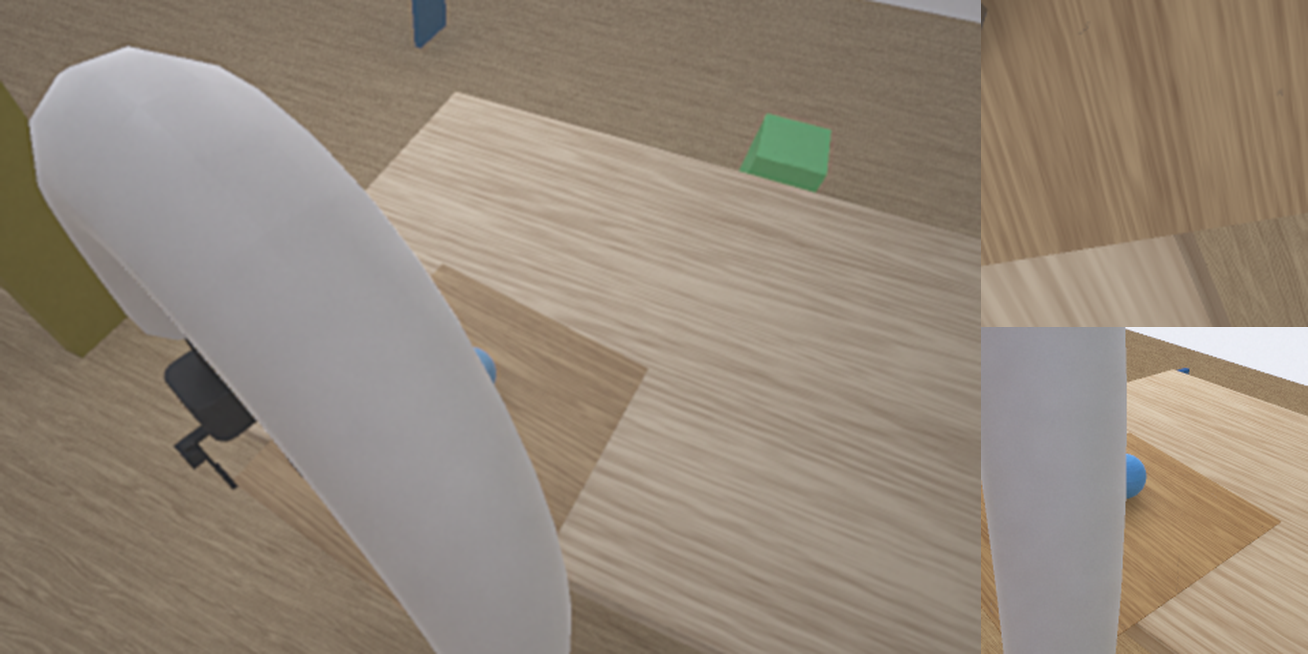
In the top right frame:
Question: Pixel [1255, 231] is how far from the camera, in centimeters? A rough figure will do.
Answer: Maybe 143 centimeters.

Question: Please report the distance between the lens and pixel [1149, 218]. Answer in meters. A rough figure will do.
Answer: Looks like 0.27 meters.

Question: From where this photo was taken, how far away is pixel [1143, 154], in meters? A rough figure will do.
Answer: Around 0.25 meters.

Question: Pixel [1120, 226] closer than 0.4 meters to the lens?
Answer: Yes

